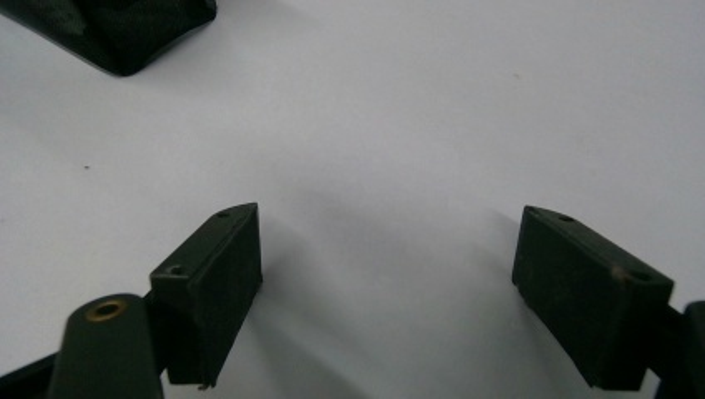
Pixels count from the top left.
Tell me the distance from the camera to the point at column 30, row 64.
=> 14.7 cm
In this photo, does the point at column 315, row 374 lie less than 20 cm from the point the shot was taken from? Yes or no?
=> yes
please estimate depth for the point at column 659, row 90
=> 14.3 cm
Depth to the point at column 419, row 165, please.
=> 12.4 cm
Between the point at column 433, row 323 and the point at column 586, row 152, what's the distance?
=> 8.5 cm
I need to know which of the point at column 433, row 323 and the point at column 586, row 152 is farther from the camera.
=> the point at column 586, row 152
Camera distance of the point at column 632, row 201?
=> 11.8 cm
